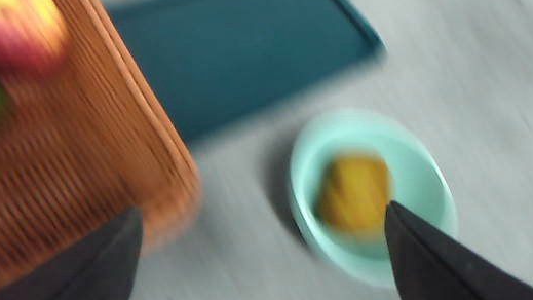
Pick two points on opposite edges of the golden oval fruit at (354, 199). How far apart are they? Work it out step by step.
Real size ≈ 6.2 cm
Edges: (347, 233), (364, 153)
Size in the image = √((364 - 347)² + (233 - 153)²) = 82 px
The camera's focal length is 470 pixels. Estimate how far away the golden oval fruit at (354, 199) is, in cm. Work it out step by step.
Distance from the camera = focal length × real size / size in the image = 470 × 6.2 / 82 = 35.5 cm
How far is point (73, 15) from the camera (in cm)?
35.1
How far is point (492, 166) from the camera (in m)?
0.442
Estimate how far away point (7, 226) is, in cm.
29.6
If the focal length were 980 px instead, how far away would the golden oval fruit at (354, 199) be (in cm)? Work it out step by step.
Distance from the camera = focal length × real size / size in the image = 980 × 6.2 / 82 = 74.1 cm
